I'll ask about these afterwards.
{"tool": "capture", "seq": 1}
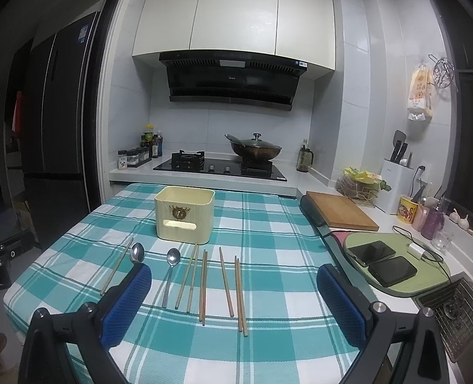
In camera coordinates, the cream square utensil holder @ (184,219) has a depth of 524 mm.
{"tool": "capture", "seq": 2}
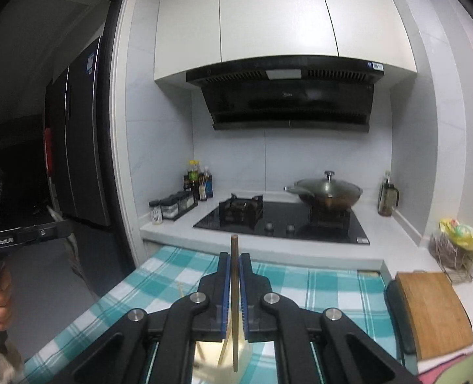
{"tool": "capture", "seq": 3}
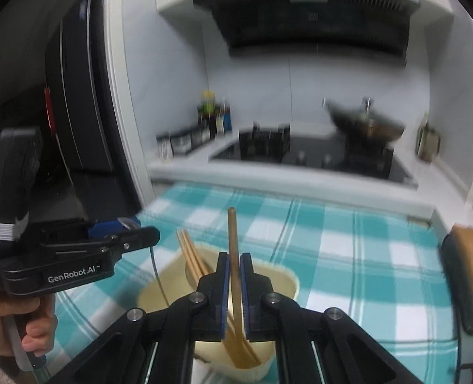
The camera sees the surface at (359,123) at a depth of 529 mm.
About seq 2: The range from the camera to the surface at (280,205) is 1081 mm.
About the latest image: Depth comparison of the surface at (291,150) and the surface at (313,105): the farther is the surface at (313,105).
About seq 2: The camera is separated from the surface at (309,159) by 1098 mm.
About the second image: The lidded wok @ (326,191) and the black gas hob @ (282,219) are 257 mm apart.
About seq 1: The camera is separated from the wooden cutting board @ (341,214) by 654 mm.
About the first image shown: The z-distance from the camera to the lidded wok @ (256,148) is 1117 mm.
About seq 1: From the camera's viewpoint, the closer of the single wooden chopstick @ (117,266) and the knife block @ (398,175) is the single wooden chopstick.
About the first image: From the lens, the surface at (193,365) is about 216 mm away.
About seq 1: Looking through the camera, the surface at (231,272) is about 453 mm away.
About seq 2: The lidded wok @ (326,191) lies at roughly 757 mm from the camera.
